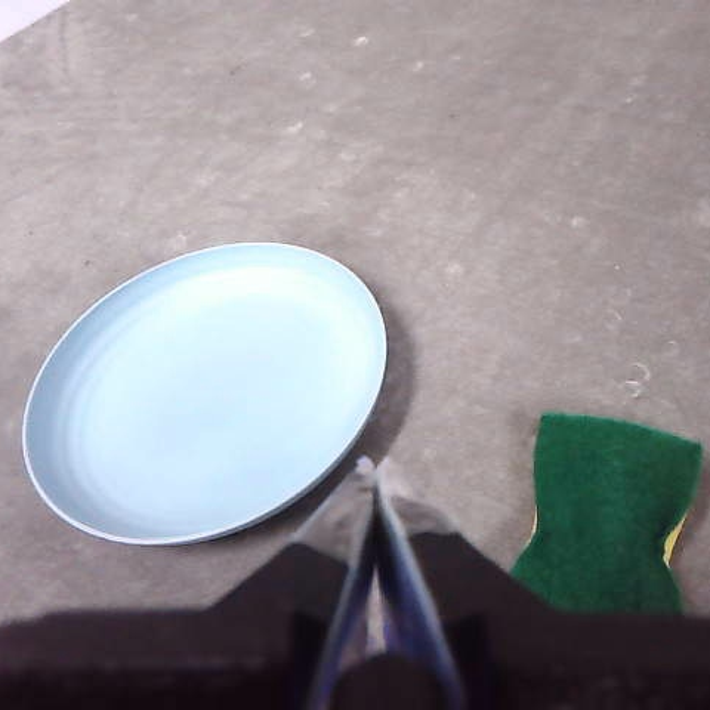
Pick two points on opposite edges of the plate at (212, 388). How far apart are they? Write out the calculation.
Real span ≈ 19.5 cm
Opposite edges: (32, 481), (377, 308)
Apparent span = √((377 - 32)² + (481 - 308)²) = 386 px
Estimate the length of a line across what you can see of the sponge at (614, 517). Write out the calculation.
Real span ≈ 5.6 cm
Opposite edges: (537, 507), (679, 526)
Apparent span = √((679 - 537)² + (526 - 507)²) = 143 px
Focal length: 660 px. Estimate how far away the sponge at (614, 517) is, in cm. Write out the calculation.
Depth = focal length · real span / apparent span = 660 · 5.6 / 143 = 25.8 cm
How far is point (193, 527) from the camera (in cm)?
31.9
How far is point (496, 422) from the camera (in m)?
0.340
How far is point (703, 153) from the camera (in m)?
0.443
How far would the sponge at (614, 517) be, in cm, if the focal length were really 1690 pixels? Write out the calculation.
Depth = focal length · real span / apparent span = 1690 · 5.6 / 143 = 66.2 cm
